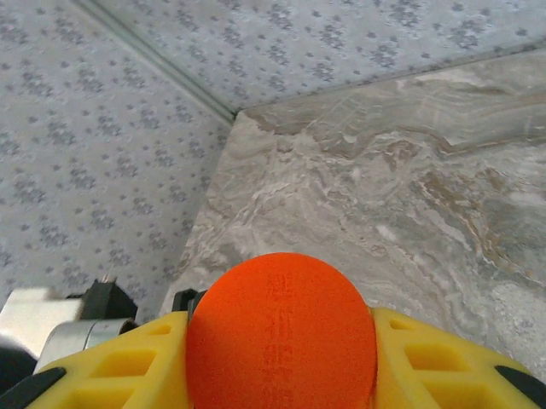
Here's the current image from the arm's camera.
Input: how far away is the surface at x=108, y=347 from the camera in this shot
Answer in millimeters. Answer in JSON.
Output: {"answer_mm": 71}
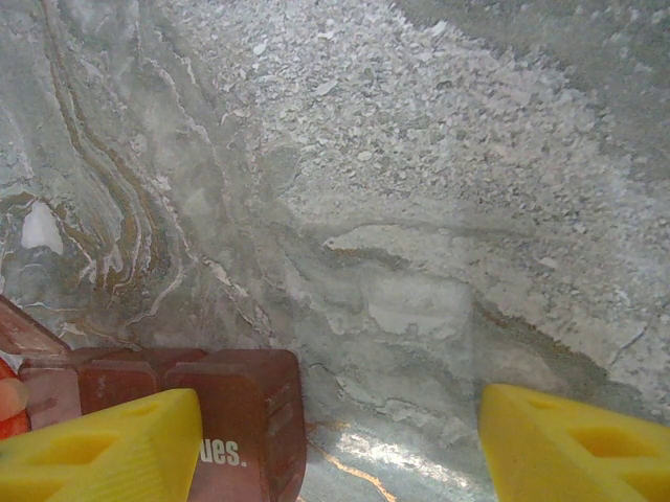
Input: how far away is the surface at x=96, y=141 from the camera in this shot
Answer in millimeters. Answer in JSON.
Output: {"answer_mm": 132}
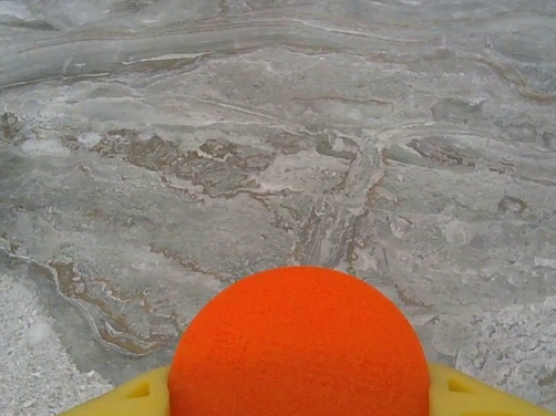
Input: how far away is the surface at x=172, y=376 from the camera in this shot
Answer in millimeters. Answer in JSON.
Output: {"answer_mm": 83}
